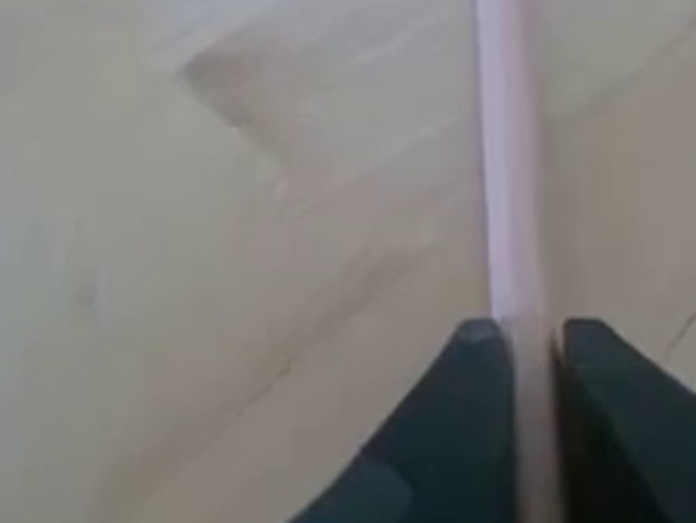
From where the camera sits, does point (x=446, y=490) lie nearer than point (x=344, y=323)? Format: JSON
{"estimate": true}

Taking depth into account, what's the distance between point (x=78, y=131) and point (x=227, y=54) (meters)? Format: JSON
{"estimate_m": 0.019}

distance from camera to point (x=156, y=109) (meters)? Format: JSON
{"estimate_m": 0.112}

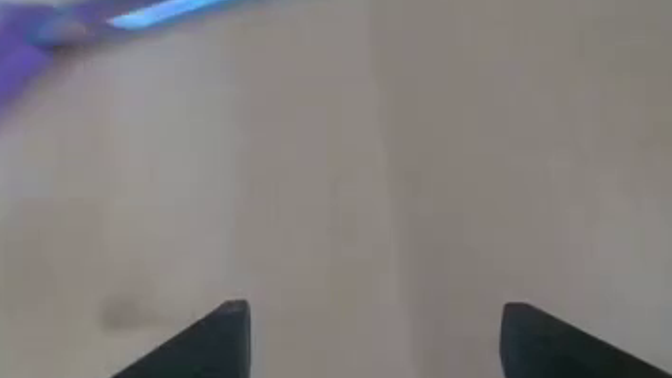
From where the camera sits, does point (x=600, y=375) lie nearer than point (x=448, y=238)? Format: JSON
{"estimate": true}

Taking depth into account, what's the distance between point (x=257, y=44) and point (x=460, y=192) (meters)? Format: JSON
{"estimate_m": 0.083}

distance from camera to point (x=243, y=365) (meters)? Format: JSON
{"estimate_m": 0.093}

